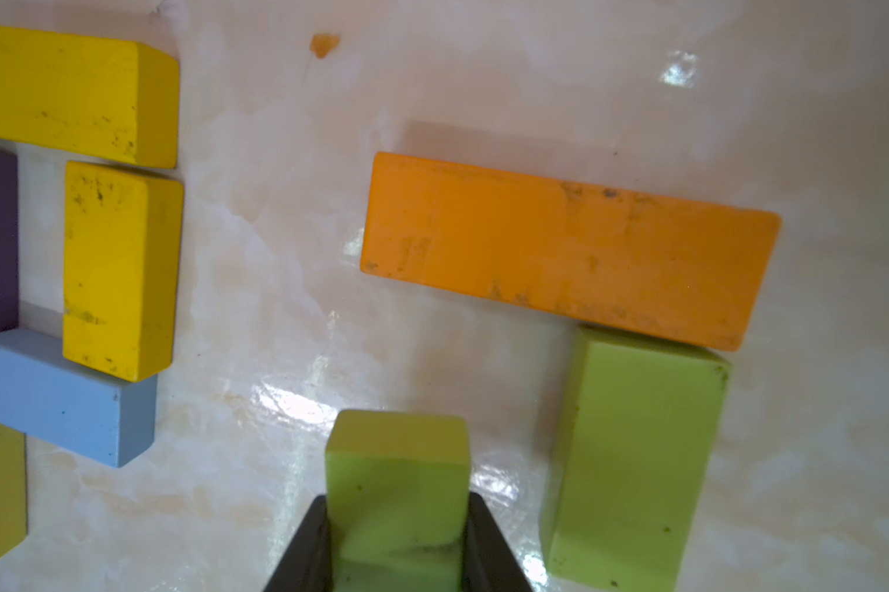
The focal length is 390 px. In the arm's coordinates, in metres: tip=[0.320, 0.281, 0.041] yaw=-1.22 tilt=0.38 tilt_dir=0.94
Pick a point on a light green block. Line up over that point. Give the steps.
Light green block: pixel (635, 465)
Spot straight below the gripper: (390, 523)
Gap right in the picture ~ 0.056 m
Gap up in the picture ~ 0.014 m
Picture right, in the arm's axes = (cos(yaw), sin(yaw)) = (cos(-1.22), sin(-1.22)) = (0.344, -0.939)
Picture up, in the arm's axes = (-sin(yaw), cos(yaw)) = (0.939, 0.344)
Move = gap right * picture right + gap up * picture up = 0.056 * (0.344, -0.939) + 0.014 * (0.939, 0.344) = (0.032, -0.048) m
Target = tip + move = (0.320, 0.281) + (0.032, -0.048) = (0.352, 0.233) m
Distance to move = sqrt(0.032**2 + (-0.048)**2) = 0.058 m
Lined up already (within 0.02 m)? 0.058 >= 0.02, so no
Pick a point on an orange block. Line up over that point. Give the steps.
Orange block: pixel (568, 247)
Spot straight below the gripper: (390, 523)
Gap right in the picture ~ 0.038 m
Gap up in the picture ~ 0.063 m
Picture right, in the arm's axes = (cos(yaw), sin(yaw)) = (cos(-1.22), sin(-1.22)) = (0.344, -0.939)
Picture up, in the arm's axes = (-sin(yaw), cos(yaw)) = (0.939, 0.344)
Move = gap right * picture right + gap up * picture up = 0.038 * (0.344, -0.939) + 0.063 * (0.939, 0.344) = (0.072, -0.014) m
Target = tip + move = (0.320, 0.281) + (0.072, -0.014) = (0.392, 0.267) m
Distance to move = sqrt(0.072**2 + (-0.014)**2) = 0.073 m
Lined up already (within 0.02 m)? 0.073 >= 0.02, so no
